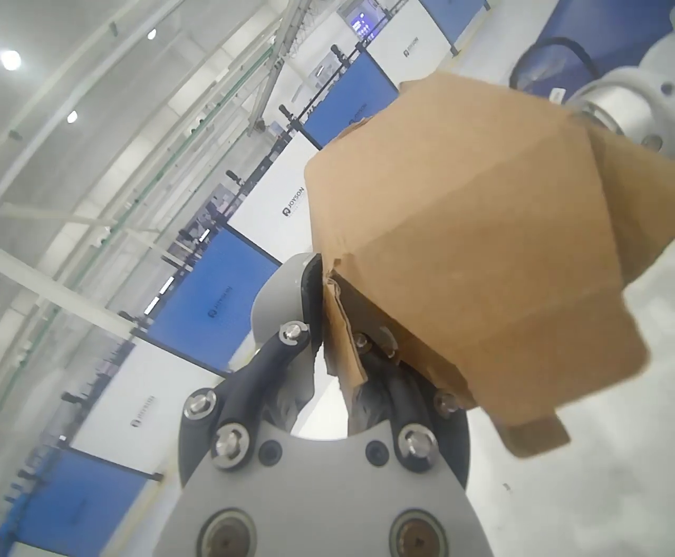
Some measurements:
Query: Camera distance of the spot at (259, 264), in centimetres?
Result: 315.7
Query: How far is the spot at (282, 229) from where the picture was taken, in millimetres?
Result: 3205
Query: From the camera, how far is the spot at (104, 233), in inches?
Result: 150.8
